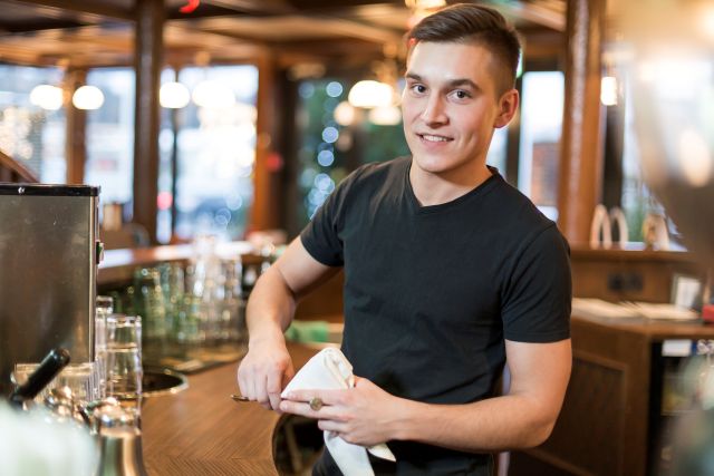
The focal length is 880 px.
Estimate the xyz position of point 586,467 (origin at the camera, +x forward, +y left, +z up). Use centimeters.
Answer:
(372, -97, -97)

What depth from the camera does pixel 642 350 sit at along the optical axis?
11.7 ft

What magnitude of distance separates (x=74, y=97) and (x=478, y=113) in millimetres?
11265

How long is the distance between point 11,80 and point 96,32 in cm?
243

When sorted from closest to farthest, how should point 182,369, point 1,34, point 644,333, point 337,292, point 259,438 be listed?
point 259,438
point 182,369
point 644,333
point 337,292
point 1,34

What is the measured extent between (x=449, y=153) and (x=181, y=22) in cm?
797

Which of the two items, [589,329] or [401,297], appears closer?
[401,297]

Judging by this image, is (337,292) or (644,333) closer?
(644,333)

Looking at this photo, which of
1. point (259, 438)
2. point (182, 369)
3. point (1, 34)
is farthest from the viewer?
point (1, 34)

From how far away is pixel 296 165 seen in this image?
1162cm

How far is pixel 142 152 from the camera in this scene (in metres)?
7.59

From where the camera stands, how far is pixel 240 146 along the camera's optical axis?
38.3 feet

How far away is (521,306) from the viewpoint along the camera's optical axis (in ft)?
4.89

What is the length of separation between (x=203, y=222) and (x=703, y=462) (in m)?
11.8

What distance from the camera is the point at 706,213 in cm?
37

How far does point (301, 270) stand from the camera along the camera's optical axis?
6.27 ft

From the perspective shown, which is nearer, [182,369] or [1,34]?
[182,369]

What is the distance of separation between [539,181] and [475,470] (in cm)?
877

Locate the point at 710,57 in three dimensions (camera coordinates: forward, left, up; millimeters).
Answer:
(337, -135, 69)

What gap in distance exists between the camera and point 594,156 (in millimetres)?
5703

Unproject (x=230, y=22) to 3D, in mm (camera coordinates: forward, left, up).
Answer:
(9547, 1371, 2331)

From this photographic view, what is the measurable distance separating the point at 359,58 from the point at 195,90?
205cm

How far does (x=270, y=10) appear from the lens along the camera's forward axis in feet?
26.1
